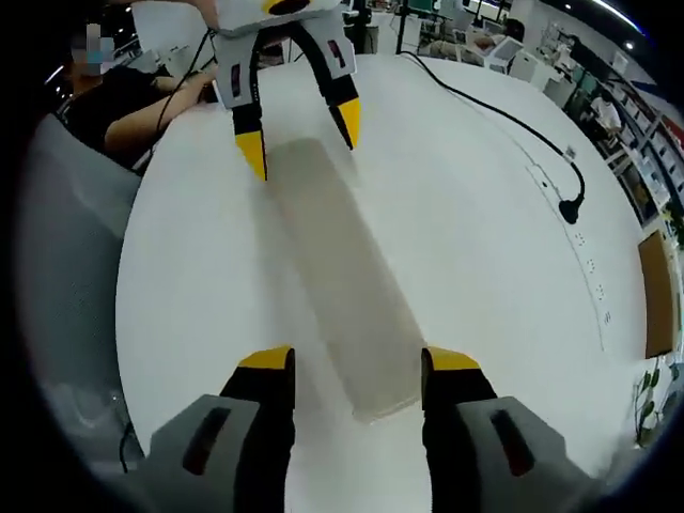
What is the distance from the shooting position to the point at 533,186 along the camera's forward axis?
8.98 inches

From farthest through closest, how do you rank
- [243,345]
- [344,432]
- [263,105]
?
[263,105] → [243,345] → [344,432]

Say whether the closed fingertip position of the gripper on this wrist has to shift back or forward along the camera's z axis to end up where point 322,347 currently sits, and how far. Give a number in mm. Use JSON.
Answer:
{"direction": "forward", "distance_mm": 21}

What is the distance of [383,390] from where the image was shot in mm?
135

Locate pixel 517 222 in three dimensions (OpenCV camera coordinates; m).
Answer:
(0.181, -0.029, 0.200)

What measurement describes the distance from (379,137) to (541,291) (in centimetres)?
25.0

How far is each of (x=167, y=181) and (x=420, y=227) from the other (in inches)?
12.66

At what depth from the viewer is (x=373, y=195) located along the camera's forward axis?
20.5 cm

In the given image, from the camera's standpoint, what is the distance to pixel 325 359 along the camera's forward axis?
14.5 cm

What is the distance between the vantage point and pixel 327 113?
267 millimetres

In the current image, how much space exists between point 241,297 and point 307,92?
1.073 ft

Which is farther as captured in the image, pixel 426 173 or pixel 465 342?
pixel 426 173

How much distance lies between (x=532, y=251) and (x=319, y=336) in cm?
22.7

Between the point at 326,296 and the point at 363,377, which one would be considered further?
the point at 326,296

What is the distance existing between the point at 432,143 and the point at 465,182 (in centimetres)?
6.7

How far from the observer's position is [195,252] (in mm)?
176

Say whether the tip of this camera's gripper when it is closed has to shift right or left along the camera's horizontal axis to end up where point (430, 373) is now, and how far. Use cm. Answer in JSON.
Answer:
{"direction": "right", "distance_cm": 2.2}

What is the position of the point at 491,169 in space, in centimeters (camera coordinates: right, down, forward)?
(17.3, -10.0, 23.3)

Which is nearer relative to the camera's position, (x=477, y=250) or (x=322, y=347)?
(x=322, y=347)

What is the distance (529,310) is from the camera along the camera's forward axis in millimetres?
159

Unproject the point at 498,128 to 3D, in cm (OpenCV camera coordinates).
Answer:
(24.5, -20.3, 28.2)

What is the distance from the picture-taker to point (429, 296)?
0.166m

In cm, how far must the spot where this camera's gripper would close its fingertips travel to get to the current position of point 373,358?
2.8

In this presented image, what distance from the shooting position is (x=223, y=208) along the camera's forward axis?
0.198 m

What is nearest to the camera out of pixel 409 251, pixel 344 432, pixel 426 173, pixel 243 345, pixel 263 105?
pixel 344 432

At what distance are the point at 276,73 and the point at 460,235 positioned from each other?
479 millimetres

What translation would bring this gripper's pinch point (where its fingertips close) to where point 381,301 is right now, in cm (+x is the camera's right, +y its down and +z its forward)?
(0.9, -1.7, 3.5)
